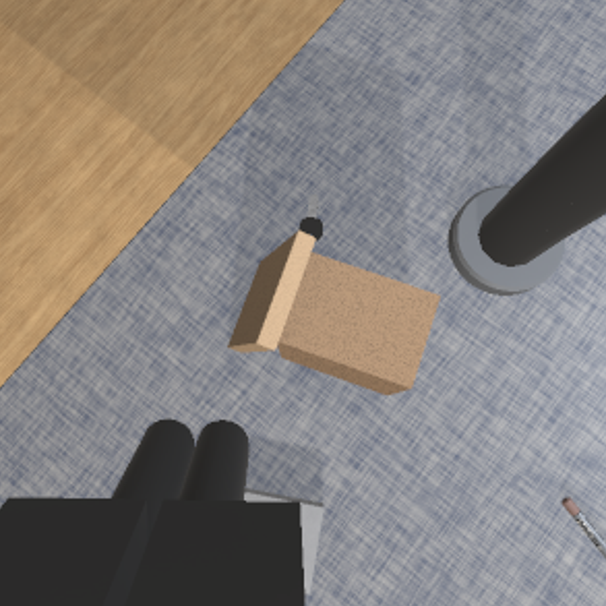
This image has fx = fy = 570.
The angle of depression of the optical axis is 78 degrees.
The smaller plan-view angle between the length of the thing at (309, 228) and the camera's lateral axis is 84 degrees.
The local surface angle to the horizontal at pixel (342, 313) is 0 degrees.
